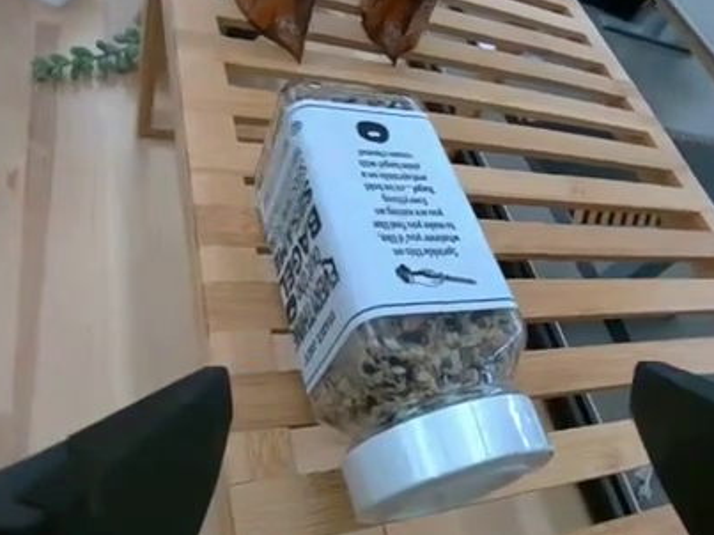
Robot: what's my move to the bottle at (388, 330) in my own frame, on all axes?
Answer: Roughly 0.3 inches left, 0.3 inches up and 0.5 inches forward.
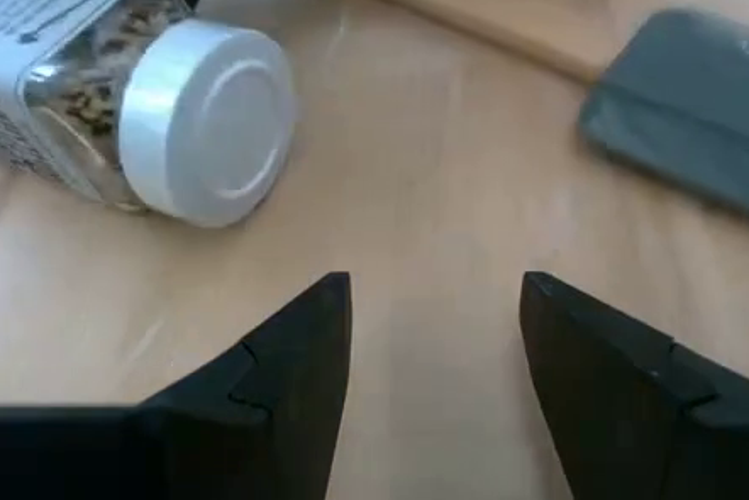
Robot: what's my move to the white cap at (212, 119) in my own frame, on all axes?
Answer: Roughly 1.9 inches left, 1.3 inches up and 0.8 inches forward.
